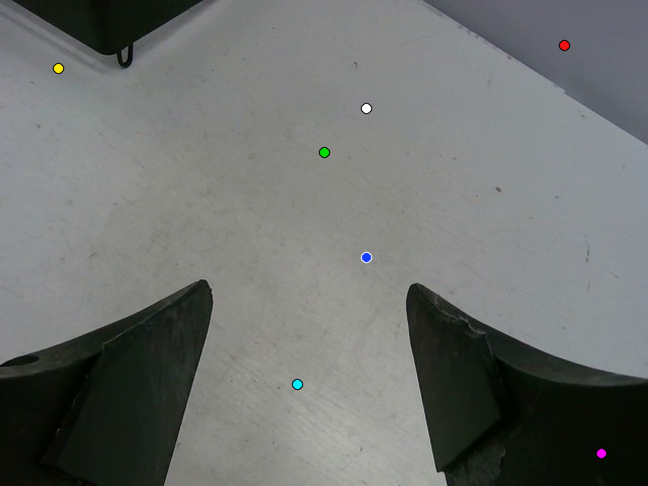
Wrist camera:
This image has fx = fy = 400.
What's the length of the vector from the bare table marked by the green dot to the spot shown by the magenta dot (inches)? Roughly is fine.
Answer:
14
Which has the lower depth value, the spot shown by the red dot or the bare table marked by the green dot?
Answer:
bare table marked by the green dot
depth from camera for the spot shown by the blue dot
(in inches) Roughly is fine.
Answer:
13
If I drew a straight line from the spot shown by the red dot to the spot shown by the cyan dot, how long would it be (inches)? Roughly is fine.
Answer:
21
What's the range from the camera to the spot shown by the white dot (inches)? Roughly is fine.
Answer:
16
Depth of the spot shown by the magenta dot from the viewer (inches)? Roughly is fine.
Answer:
2
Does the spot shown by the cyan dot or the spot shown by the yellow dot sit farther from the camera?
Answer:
spot shown by the yellow dot
